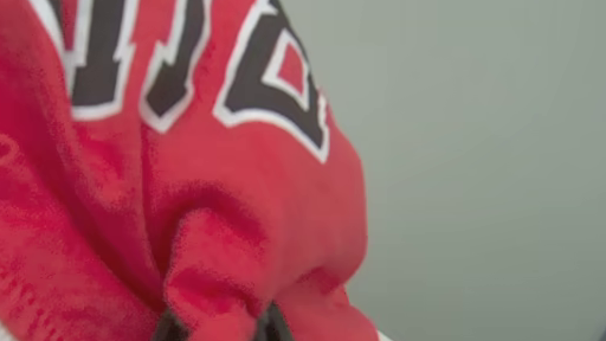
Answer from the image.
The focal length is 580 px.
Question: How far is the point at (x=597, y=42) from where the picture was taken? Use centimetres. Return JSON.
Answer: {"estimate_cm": 58.3}

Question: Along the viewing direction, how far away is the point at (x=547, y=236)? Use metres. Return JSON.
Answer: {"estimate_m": 0.685}

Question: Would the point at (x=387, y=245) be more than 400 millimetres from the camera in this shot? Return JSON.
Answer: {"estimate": true}

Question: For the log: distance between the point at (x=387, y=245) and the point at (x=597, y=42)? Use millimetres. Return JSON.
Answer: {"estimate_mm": 293}

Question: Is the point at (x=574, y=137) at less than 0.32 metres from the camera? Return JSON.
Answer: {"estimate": false}

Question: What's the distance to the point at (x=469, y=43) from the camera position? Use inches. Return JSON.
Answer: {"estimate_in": 23.3}

